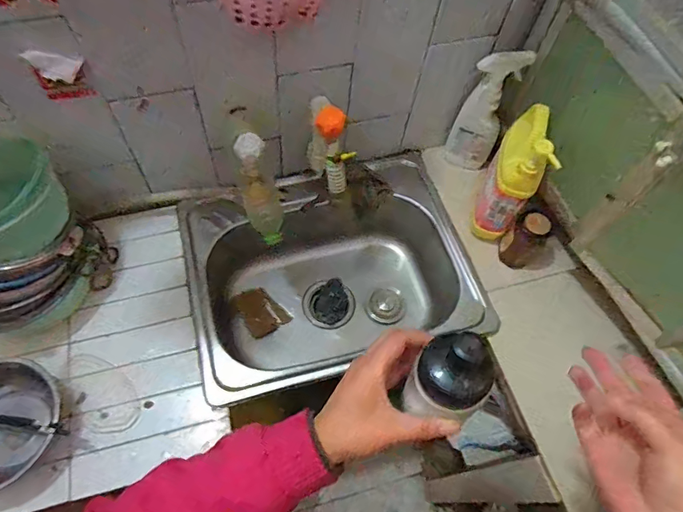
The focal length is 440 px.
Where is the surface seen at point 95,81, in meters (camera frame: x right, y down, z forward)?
(-0.352, -0.249, 0.620)

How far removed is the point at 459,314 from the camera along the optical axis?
784 mm

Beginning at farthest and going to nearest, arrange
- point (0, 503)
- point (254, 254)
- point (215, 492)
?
point (254, 254)
point (0, 503)
point (215, 492)

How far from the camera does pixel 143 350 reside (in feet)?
2.322

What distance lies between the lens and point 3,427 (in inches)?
25.11

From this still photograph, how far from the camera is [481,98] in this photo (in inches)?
31.07

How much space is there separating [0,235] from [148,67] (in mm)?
309

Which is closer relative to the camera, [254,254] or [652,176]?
[652,176]

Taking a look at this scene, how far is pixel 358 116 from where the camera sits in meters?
0.830

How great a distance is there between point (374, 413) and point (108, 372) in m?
0.520

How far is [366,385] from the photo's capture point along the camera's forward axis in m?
0.372

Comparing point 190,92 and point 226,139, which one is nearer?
point 190,92

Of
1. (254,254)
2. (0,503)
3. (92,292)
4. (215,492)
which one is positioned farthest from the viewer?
(254,254)

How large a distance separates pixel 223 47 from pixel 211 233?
0.321 meters

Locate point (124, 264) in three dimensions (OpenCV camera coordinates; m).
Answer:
(-0.400, 0.015, 0.785)

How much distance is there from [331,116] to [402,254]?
43.1 centimetres

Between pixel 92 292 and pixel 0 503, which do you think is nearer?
pixel 0 503

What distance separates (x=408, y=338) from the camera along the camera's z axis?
1.252 ft

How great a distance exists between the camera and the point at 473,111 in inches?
32.18

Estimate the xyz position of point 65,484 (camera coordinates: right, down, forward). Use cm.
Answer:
(-39.7, 32.9, 59.7)

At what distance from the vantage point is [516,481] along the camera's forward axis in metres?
1.175

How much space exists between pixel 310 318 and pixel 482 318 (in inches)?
13.82

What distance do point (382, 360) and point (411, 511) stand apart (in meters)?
1.112
